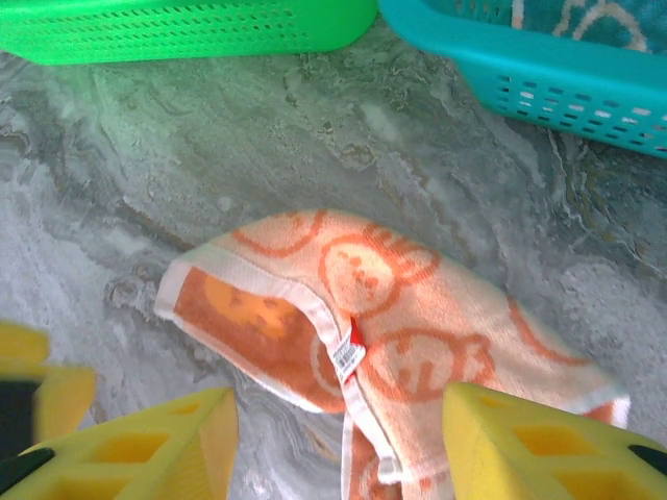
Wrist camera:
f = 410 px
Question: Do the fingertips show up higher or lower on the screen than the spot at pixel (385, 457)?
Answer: higher

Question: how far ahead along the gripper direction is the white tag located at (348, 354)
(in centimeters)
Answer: 9.7 centimeters

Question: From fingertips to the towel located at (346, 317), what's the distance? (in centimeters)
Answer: 12.0 centimeters

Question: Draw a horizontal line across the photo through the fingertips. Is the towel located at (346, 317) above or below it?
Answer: above

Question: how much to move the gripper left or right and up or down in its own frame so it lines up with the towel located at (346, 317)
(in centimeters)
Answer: right by 0.5 centimeters, down by 5.0 centimeters

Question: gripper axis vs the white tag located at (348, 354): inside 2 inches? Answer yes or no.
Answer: no

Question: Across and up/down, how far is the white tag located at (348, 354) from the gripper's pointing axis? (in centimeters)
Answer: right by 0.6 centimeters, down by 6.5 centimeters

